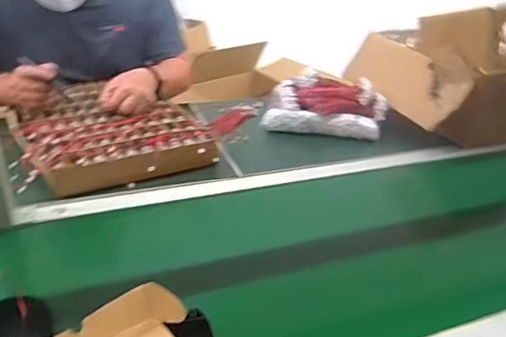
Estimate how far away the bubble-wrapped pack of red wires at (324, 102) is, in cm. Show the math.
Opposite edges: (269, 100), (387, 111)
Physical span ≈ 28.8 cm
Apparent span = sqrt((387 - 269)^2 + (111 - 100)^2) = 119 px
Focal length ≈ 490 px
Distance from the camera = focal length * physical span / apparent span = 490 * 28.8 / 119 = 118.6 cm
